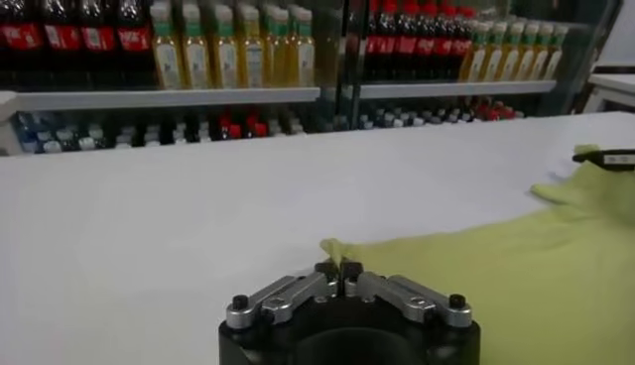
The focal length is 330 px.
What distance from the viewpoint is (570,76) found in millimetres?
1235

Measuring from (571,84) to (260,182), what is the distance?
4.626 ft

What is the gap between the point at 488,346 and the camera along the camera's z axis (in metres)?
0.20

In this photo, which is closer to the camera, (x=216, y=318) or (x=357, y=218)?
(x=216, y=318)

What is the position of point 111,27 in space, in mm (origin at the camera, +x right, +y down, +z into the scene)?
(-477, -370, 749)

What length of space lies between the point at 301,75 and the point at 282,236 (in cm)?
76.0

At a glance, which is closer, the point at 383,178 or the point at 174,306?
the point at 174,306

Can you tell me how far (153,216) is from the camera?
0.29 metres

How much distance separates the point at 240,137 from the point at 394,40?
21.82 inches

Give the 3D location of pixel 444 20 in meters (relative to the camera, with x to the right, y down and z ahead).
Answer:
(0.403, -0.528, 1.027)

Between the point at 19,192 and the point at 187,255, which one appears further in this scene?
the point at 19,192

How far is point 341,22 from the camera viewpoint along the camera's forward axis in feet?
2.66

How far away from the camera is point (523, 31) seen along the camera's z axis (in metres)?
1.15

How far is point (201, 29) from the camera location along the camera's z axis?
0.83 m

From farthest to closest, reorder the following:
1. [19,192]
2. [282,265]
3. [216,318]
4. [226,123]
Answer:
1. [226,123]
2. [19,192]
3. [282,265]
4. [216,318]

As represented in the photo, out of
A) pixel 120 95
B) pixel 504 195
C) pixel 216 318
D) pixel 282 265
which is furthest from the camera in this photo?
pixel 120 95

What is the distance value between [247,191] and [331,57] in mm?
663

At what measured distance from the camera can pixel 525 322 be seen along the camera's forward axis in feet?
0.71

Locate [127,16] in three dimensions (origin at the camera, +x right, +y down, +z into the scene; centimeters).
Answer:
(-44.0, -39.6, 75.0)

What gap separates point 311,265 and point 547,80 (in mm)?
1430

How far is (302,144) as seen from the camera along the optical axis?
43.2cm

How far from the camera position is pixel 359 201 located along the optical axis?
32.9cm

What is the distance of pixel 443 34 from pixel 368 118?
37.0 cm
